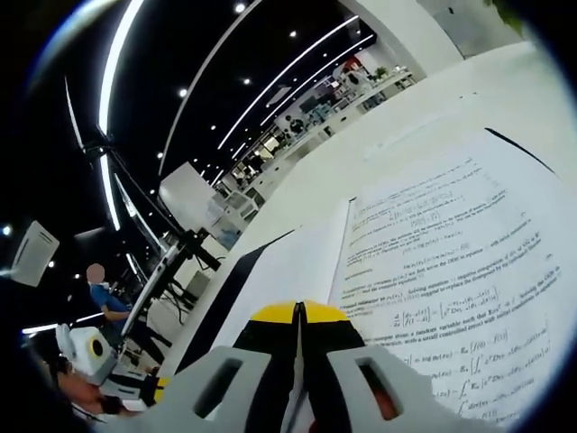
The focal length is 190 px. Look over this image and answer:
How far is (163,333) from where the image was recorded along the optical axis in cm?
119.3

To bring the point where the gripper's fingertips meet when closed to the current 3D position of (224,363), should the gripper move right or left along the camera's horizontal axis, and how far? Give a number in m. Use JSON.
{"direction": "left", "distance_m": 0.029}

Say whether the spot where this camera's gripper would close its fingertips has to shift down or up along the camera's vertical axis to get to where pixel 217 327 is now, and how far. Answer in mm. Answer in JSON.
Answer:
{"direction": "down", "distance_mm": 99}

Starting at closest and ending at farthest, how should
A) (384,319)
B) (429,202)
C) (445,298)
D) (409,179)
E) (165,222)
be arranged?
(445,298)
(384,319)
(429,202)
(409,179)
(165,222)

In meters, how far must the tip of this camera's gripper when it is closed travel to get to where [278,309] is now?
0.037

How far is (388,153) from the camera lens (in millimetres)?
270

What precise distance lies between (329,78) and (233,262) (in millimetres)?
5137

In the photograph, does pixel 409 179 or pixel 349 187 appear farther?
pixel 349 187

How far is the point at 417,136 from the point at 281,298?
0.299 m

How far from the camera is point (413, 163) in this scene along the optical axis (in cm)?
18.5

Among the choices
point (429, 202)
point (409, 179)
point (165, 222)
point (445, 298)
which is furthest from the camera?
point (165, 222)

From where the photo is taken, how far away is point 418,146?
211 millimetres

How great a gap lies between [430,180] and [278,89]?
648.4cm

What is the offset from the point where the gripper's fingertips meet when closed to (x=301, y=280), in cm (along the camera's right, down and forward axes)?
(0.2, -0.2, 5.7)

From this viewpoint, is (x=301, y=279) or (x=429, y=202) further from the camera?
(x=301, y=279)

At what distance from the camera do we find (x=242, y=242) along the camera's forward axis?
54.5cm

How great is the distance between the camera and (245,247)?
0.466 m

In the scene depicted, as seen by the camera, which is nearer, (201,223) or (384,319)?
(384,319)

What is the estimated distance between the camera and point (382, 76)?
3.621 meters

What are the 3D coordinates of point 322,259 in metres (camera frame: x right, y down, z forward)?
(0.026, 0.038, 0.184)

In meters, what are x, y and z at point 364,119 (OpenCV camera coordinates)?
(0.280, -0.413, 0.663)

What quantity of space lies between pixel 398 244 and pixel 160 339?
2073mm

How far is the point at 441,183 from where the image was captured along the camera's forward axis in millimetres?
126

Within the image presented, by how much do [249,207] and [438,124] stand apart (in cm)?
311.4

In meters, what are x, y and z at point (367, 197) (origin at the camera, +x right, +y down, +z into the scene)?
(0.081, -0.027, 0.206)

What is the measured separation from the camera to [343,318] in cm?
8.6

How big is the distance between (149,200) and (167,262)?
276 mm
